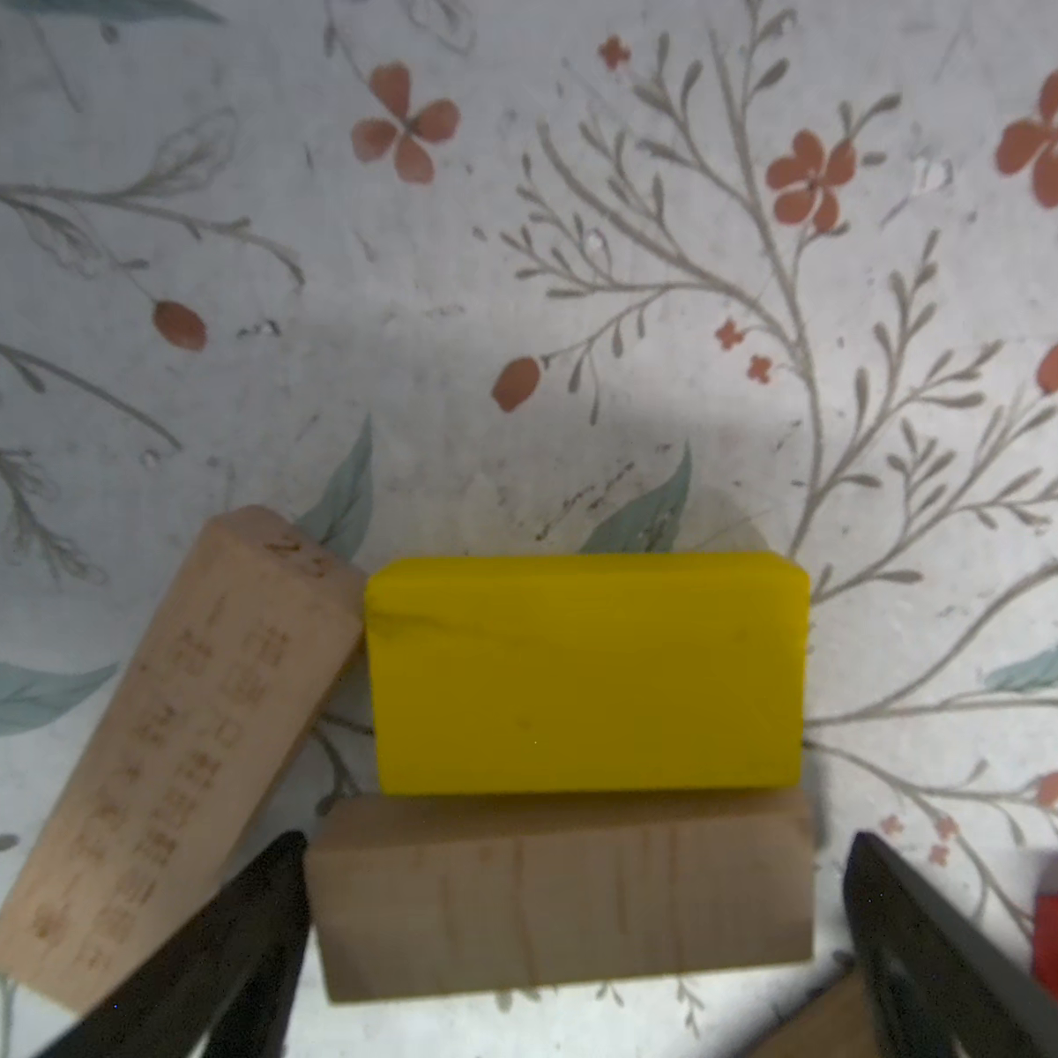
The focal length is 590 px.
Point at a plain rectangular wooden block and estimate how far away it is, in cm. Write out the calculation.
Location: (559, 917)
Opposite edges: (311, 902), (814, 866)
Size in the image = √((814 - 311)² + (902 - 866)²) = 504 px
Physical size ≈ 7.3 cm
Distance = focal length · physical size / size in the image = 590 · 7.3 / 504 = 8.5 cm
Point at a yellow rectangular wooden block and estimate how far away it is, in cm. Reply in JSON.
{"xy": [587, 674], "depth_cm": 8.0}
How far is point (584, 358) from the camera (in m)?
0.087
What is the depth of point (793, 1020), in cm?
10.4
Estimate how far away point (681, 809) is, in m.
0.086
